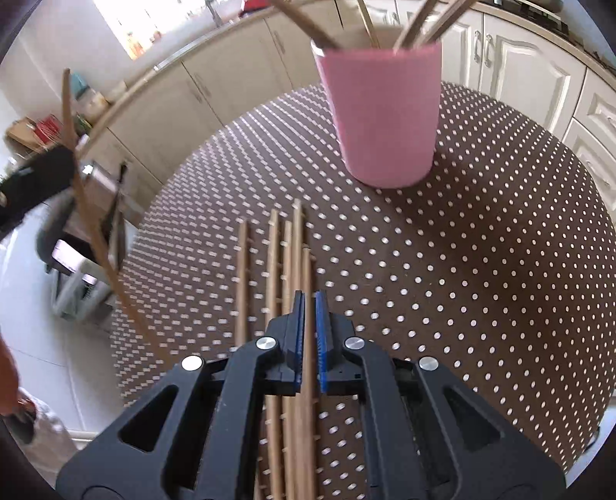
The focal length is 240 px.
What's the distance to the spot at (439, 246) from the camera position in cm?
15.2 cm
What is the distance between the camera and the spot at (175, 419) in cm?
4.4 cm
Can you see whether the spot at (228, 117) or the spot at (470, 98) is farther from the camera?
The spot at (228, 117)
